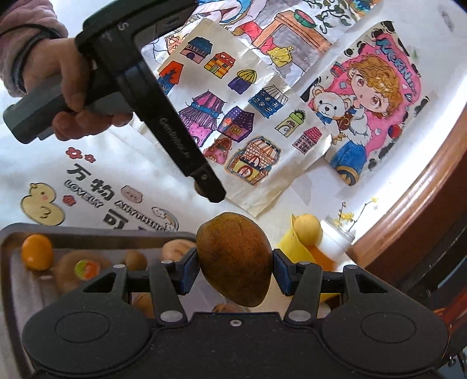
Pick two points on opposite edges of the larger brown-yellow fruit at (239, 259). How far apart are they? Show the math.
Real size ≈ 4.5 cm
Edge pixels: (200, 267), (271, 253)
Size in the image = sqrt((271 - 200)^2 + (267 - 253)^2) = 72 px
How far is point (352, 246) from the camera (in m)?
0.486
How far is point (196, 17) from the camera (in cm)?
29.3
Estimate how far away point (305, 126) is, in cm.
40.6
